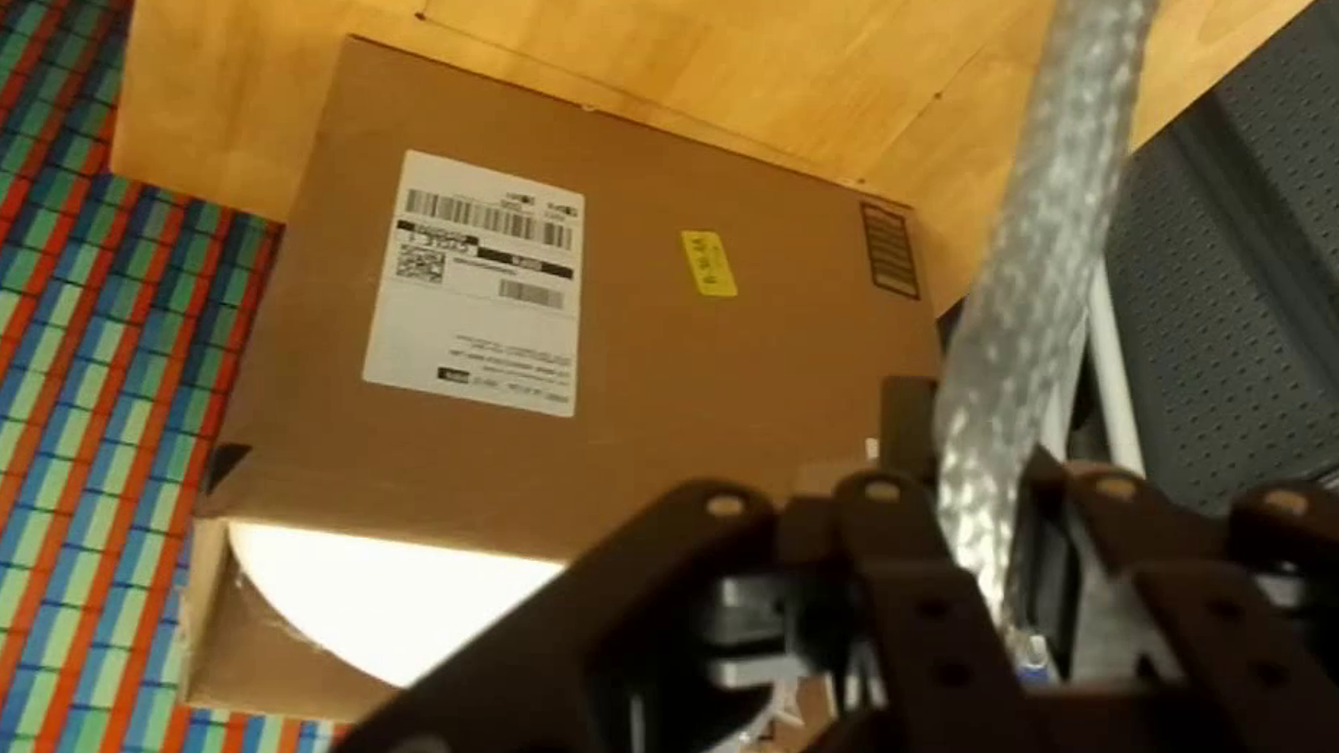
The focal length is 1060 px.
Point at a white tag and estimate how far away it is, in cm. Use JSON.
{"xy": [471, 340], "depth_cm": 53.1}
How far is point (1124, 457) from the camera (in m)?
1.351
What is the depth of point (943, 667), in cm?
8.9
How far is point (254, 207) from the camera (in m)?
0.744
